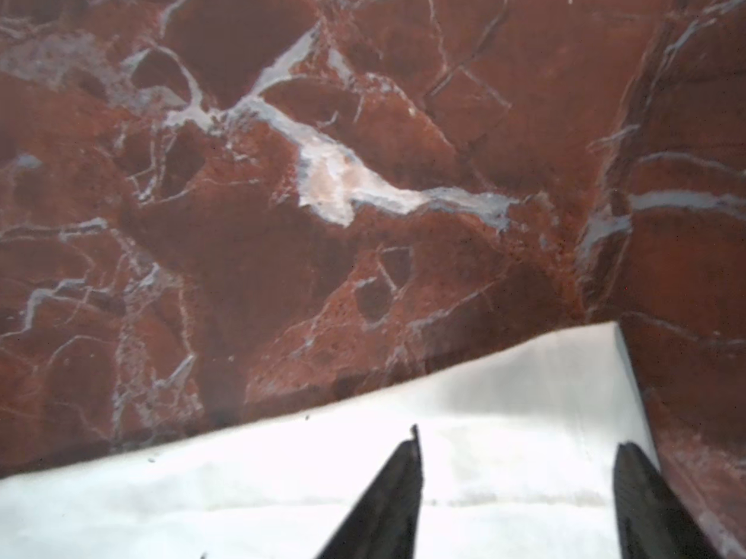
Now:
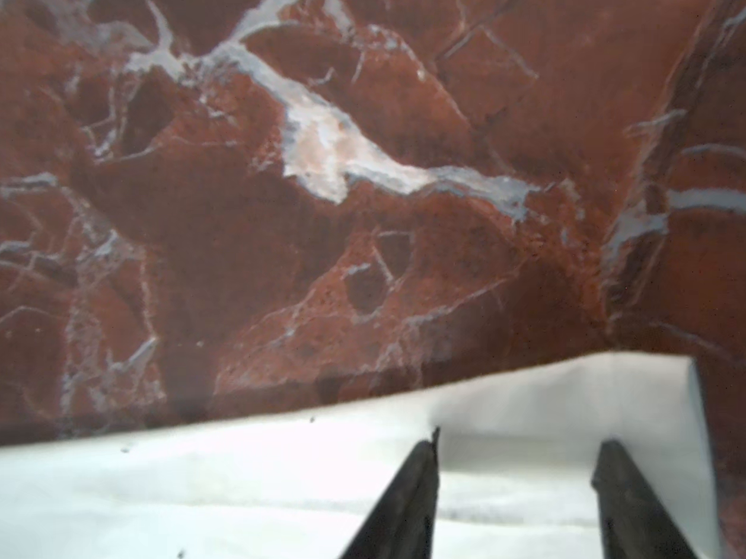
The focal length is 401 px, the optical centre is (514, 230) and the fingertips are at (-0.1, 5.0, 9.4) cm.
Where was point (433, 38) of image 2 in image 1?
[421, 80]
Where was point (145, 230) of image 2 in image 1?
[182, 261]
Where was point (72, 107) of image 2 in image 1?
[119, 160]
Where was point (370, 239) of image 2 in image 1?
[375, 256]
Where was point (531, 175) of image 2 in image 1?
[510, 190]
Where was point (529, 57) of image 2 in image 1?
[502, 90]
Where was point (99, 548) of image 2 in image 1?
[131, 558]
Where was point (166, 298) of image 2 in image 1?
[202, 319]
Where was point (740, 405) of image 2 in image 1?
[708, 381]
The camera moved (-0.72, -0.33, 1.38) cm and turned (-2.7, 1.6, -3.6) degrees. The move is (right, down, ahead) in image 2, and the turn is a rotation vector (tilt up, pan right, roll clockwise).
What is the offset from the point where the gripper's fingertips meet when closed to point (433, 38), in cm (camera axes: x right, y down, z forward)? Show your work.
In image 1: (421, 80)
Lens distortion: small, but non-square pixels can throw off triangulation
Depth: about 9.5 cm
Right of the camera: about -1.9 cm
Down from the camera: about -4.3 cm
From the fingertips = (right, down, depth) - fingertips = (-1.9, -4.3, 9.5) - (-0.1, 5.0, 9.4) = (-1.8, -9.3, 0.1) cm
Between the fingers? no
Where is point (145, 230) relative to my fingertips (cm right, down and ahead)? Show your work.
In image 1: (182, 261)
Lens distortion: small, but non-square pixels can throw off triangulation
Depth: about 10.7 cm
Right of the camera = (x - centre x) * depth / focal length = (145 - 514) * 10.7 / 401 = -9.8 cm
Down from the camera = (y - centre y) * depth / focal length = (230 - 230) * 10.7 / 401 = 0.0 cm
From the fingertips = (right, down, depth) - fingertips = (-9.8, 0.0, 10.7) - (-0.1, 5.0, 9.4) = (-9.7, -5.0, 1.3) cm
Between the fingers? no
